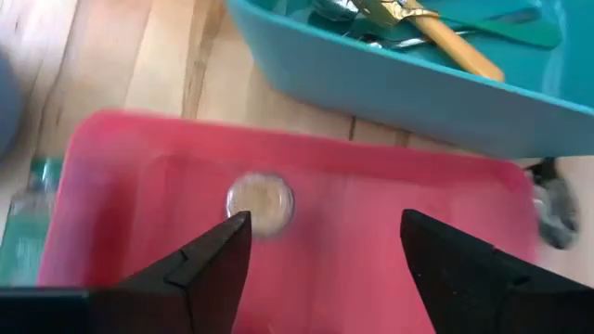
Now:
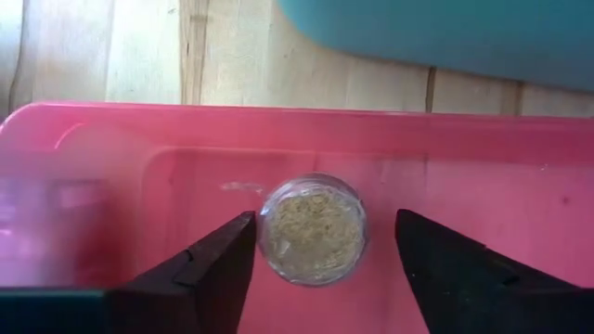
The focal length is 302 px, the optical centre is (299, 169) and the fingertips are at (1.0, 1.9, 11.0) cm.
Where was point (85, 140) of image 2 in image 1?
[118, 139]
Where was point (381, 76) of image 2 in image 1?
[321, 117]
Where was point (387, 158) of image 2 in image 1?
[322, 171]
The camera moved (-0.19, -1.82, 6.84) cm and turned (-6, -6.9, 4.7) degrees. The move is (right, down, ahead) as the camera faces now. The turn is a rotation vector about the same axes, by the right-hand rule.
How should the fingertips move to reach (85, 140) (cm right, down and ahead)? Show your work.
Same point in image 1: (118, 139)
Lens distortion: small
Without the rotation = (118, 139) rotated by (6, 6.9, -4.7) degrees = (159, 122)
Disparity in x = 159 - 85 = 74 px
Pixels from centre = 159 - 299 = -140 px
Depth = (focal length · move right - pixels from centre · move ahead) / disparity = (302 · (-0.19) - (-140) · 6.84) / 74 = (-57.38 - (-957.6)) / 74 = 900.22 / 74 = 12.2 cm
Right of the camera ≈ -8.8 cm
Down from the camera ≈ -1.2 cm
Offset = (right, down, depth) - fingertips = (-8.8, -1.2, 12.2) - (1.0, 1.9, 11.0) = (-9.8, -3.1, 1.2) cm
Is that point where the fingertips would close? no
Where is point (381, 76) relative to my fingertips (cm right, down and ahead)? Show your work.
Same point in image 1: (321, 117)
Lens distortion: small
Without the rotation = (321, 117) rotated by (6, 6.9, -4.7) degrees = (353, 79)
Disparity in x = 353 - 381 = -28 px
Pixels from centre = 353 - 299 = 54 px
Depth = (focal length · move right - pixels from centre · move ahead) / disparity = (302 · (-0.19) - 54 · 6.84) / (-28) = (-57.38 - 369.36) / (-28) = -426.74 / (-28) = 15.2 cm
Right of the camera = (x - centre x) · depth / focal length = (381 - 299) · 15.2 / 302 = 4.1 cm
Down from the camera = (y - centre y) · depth / focal length = (76 - 169) · 15.2 / 302 = -4.7 cm
Offset = (right, down, depth) - fingertips = (4.1, -4.7, 15.2) - (1.0, 1.9, 11.0) = (3.1, -6.6, 4.2) cm
Is that point where the fingertips would close? no
